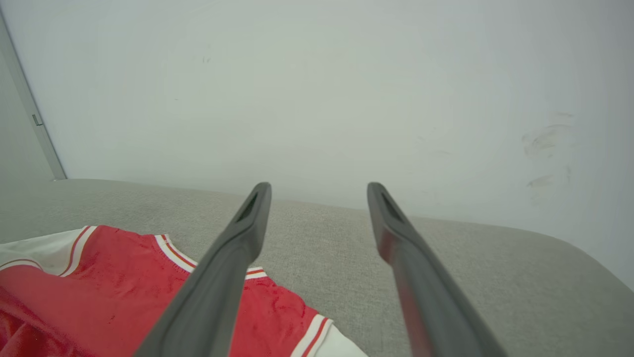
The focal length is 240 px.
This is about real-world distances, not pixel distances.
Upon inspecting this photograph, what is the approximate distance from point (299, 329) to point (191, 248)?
7.20 inches

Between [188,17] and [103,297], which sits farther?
[188,17]

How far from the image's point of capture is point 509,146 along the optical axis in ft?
1.592

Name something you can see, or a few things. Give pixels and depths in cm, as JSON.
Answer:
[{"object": "wall", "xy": [317, 75], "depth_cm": 51.7}]

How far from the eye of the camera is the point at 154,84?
607mm

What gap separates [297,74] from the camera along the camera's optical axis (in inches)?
20.64

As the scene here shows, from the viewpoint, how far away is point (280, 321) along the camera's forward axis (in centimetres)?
21.8

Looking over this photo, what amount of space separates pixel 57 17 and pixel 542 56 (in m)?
1.139

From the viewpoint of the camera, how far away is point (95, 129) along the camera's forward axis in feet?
2.327

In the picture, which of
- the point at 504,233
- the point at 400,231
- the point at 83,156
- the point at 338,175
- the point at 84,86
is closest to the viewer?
the point at 400,231

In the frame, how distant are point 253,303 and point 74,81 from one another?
859 mm

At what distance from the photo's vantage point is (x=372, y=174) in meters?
0.574

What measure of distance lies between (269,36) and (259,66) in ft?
0.215

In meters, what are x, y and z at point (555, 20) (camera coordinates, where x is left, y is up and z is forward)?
(-0.422, 0.273, 0.391)

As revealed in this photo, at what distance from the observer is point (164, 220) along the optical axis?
1.216 feet

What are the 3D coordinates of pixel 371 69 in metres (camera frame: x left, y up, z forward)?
(-0.115, 0.217, 0.490)

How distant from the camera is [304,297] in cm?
24.6

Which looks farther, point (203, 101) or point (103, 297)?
point (203, 101)
